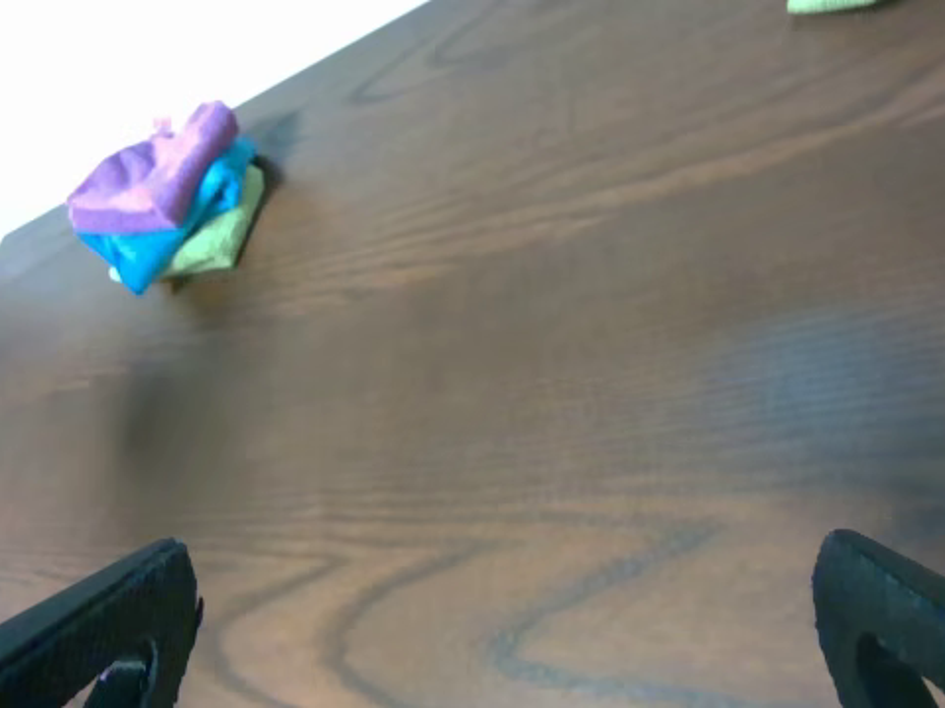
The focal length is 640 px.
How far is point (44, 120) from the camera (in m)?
0.807
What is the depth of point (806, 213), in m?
0.301
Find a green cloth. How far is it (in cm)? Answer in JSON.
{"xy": [207, 252], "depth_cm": 54.2}
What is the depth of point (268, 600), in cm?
35.7
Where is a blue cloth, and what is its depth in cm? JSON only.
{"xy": [136, 254], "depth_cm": 54.1}
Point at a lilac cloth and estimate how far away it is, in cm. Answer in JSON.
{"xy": [132, 199], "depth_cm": 52.5}
